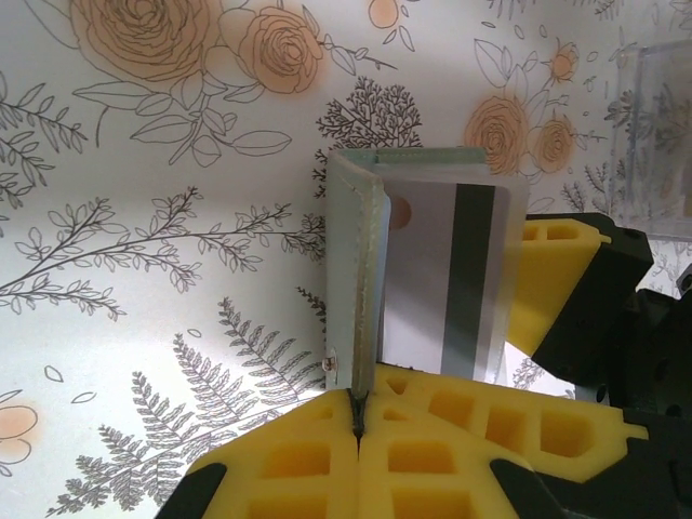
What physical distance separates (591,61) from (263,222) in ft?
0.617

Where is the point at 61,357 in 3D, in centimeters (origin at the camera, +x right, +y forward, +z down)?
(-9.0, 13.0, 3.0)

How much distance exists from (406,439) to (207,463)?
1.23 inches

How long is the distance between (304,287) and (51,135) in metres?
0.093

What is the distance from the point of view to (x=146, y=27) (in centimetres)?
12.0

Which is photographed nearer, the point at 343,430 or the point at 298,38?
the point at 343,430

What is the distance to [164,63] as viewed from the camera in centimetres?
12.4

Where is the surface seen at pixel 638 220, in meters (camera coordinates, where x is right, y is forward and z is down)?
(0.184, 0.266, -0.026)

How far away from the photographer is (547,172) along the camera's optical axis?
21.6cm

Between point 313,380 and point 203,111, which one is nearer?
point 203,111

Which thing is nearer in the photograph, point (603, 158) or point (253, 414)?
point (253, 414)

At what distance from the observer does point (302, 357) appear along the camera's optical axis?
172 millimetres

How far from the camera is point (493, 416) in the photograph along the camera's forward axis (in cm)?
9.4

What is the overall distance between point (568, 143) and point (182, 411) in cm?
22.0

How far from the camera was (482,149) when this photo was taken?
179 millimetres

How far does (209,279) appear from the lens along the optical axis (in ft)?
0.479

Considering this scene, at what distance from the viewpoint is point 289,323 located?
0.543 feet

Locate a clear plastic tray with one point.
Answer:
[655,131]
